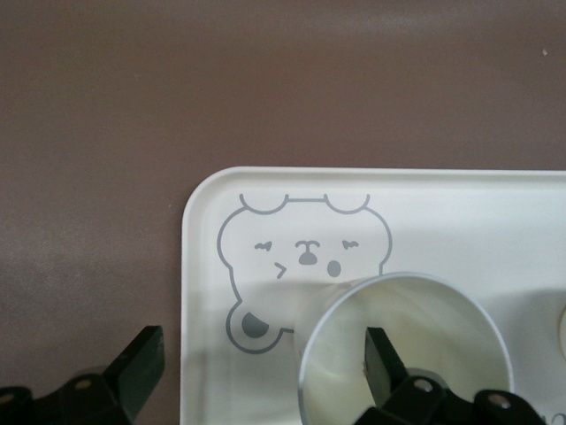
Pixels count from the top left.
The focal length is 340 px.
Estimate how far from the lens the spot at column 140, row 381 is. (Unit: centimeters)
13.0 centimeters
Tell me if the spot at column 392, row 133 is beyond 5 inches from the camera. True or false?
true
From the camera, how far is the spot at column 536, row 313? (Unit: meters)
0.212 meters
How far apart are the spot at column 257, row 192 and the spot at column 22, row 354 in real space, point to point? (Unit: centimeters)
15.2 centimeters
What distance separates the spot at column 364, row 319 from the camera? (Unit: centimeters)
19.8 centimeters
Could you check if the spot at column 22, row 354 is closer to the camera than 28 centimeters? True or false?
true
